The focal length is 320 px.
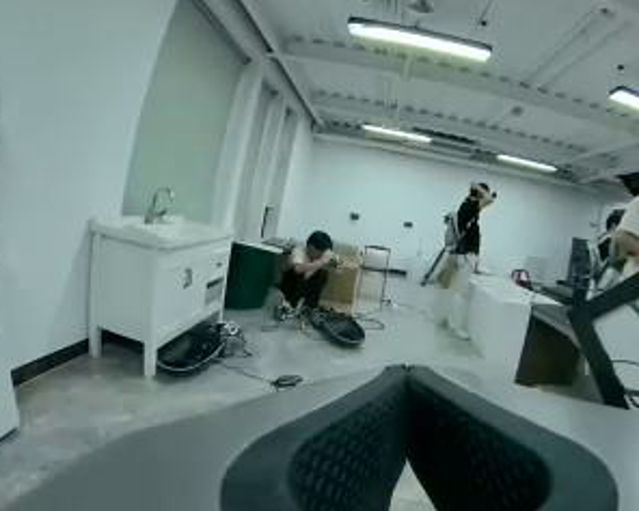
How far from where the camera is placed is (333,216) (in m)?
5.323

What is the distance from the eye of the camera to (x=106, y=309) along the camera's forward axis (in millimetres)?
1881

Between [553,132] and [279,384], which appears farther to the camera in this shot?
[553,132]

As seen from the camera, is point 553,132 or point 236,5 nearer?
point 236,5

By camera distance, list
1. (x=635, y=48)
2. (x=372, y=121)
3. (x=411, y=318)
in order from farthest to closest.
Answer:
1. (x=372, y=121)
2. (x=411, y=318)
3. (x=635, y=48)

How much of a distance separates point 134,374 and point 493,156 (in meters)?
5.342

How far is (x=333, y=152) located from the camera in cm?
518.7

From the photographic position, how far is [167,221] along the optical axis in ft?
8.062

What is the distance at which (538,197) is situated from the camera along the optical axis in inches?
179.95

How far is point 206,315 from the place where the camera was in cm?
254.7

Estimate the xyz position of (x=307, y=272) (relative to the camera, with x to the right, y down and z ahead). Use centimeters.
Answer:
(-12.0, 17.1, 328.1)

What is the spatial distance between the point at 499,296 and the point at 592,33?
101.39 inches

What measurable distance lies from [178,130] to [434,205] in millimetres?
3887

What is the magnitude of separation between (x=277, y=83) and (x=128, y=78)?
258.1cm

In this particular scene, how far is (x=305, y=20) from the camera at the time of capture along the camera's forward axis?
281.5 centimetres

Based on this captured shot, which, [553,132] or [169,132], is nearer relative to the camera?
[169,132]

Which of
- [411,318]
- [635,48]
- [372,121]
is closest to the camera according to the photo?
[635,48]

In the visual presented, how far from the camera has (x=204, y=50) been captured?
101.13 inches

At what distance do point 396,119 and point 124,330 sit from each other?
173.33 inches

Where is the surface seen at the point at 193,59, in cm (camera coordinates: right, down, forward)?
(-113.3, -159.2, 246.9)

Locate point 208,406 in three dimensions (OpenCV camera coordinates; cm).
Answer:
(-60.9, 80.2, 172.2)

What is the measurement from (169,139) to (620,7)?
341.7 centimetres

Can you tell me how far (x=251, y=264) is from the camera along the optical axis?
3141mm
